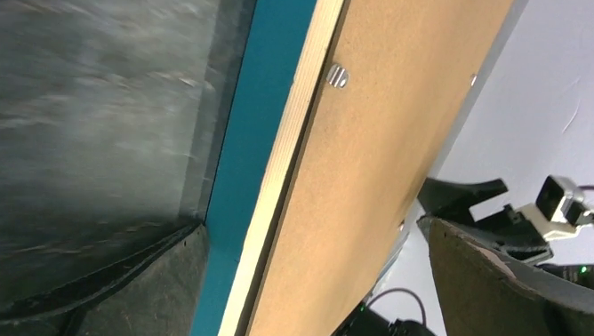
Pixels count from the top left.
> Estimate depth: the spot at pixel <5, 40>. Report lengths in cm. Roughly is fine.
Approximately 7 cm.
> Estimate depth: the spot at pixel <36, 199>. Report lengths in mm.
Approximately 91 mm.
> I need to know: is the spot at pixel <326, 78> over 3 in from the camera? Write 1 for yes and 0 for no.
1
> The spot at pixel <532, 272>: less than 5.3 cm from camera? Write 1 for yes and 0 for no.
0
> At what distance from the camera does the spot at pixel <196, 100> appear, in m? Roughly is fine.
0.12 m from the camera.
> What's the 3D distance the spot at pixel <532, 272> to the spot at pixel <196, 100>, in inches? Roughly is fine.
roughly 4 in
